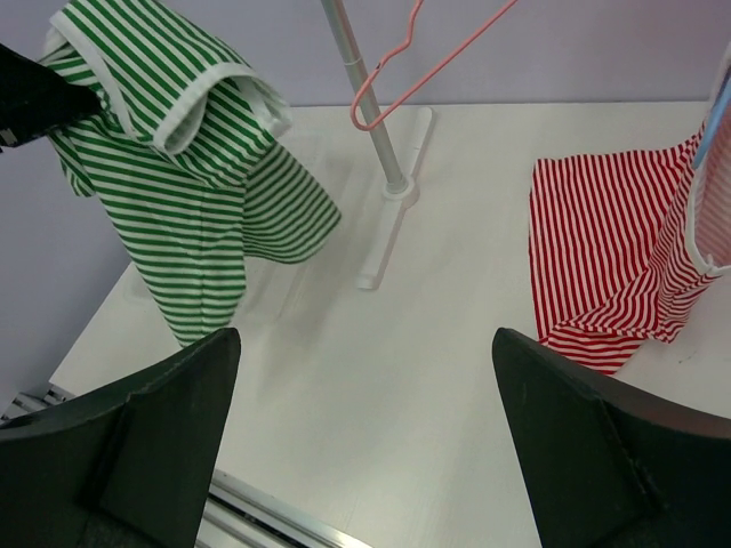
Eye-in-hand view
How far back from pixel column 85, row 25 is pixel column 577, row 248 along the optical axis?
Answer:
26.3 cm.
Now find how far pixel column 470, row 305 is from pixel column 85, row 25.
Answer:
48.7 cm.
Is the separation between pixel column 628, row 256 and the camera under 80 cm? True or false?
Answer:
True.
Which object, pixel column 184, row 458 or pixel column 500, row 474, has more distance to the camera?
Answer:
Pixel column 500, row 474.
